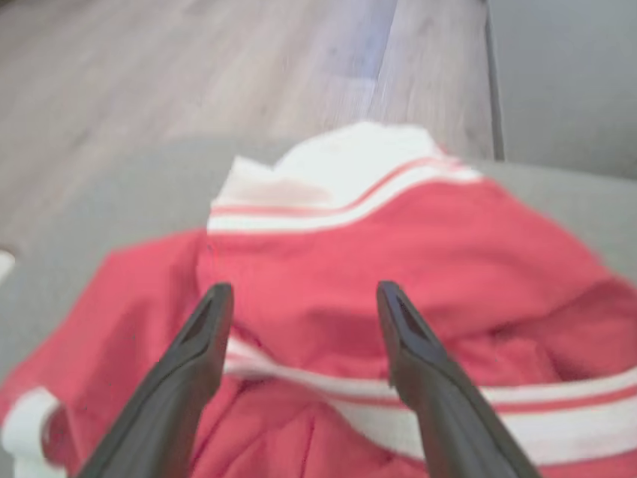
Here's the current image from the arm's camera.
Question: What is the Euclidean distance between the wooden floor seen at (122, 74) and the garment seen at (423, 278)? Roughly is fine. Use a full sentence.
Answer: The wooden floor seen at (122, 74) and the garment seen at (423, 278) sit about 1367 millimeters from each other.

Question: Give me the depth of the garment seen at (423, 278). Roughly is fine. Answer in a sentence.
Answer: The distance between the camera and the garment seen at (423, 278) comes out to 152 millimeters.

Question: Would you say the wooden floor seen at (122, 74) is behind the surface at (483, 425), depth-wise, from the camera's view?
Answer: Yes

Question: I'm trying to tell which is farther from the camera, the surface at (387, 157) or the surface at (206, 83). Use a full sentence.
Answer: Of the pair the surface at (387, 157) and the surface at (206, 83), the one farther out is the surface at (206, 83).

